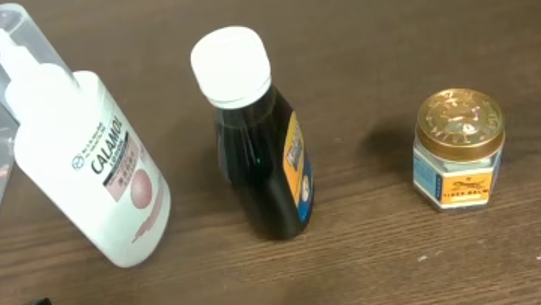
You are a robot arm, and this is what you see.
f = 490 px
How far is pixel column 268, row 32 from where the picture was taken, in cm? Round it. Depth: 40 centimeters.
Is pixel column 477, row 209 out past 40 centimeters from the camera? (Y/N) N
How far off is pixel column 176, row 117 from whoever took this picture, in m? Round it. The camera is 0.35 meters from pixel column 176, row 117.
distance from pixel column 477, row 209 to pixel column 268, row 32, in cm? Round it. It comes to 22 centimeters.
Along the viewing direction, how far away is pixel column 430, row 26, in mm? Close to 354 millimeters.
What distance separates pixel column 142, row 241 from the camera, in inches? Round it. The camera is 10 inches from pixel column 142, row 241.
